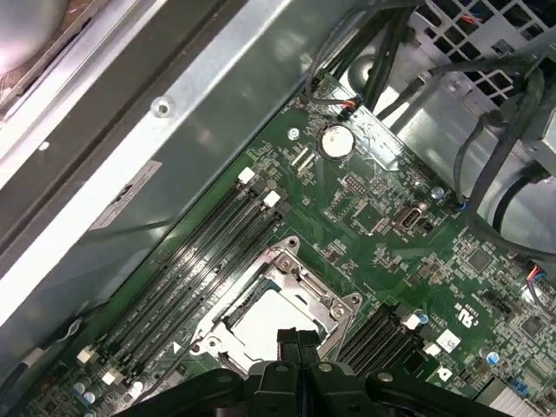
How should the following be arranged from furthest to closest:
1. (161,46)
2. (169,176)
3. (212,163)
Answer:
(212,163), (169,176), (161,46)

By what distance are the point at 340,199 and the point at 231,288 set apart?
9.2 cm

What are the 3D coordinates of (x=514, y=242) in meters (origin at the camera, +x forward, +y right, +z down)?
(0.224, 0.156, 0.020)

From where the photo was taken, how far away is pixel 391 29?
0.225m

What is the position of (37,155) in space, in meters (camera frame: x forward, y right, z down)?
(0.072, -0.051, -0.012)

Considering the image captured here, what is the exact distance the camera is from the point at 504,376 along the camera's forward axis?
23.3cm

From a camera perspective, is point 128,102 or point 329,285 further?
point 329,285

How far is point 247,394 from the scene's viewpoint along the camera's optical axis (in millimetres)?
107

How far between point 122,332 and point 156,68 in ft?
0.666

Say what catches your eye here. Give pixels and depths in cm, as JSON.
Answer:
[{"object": "cpu", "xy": [270, 323], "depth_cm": 22.0}, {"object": "green motherboard", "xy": [382, 234], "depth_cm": 22.7}]

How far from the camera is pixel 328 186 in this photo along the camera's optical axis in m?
0.225

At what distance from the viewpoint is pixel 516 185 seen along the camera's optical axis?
229 millimetres

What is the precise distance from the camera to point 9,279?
7.4 cm

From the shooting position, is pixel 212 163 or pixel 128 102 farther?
pixel 212 163

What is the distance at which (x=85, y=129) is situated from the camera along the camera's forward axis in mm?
72

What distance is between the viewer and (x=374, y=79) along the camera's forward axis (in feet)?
0.750

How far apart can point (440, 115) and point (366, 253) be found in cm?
11.0

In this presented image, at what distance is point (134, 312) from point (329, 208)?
0.146m
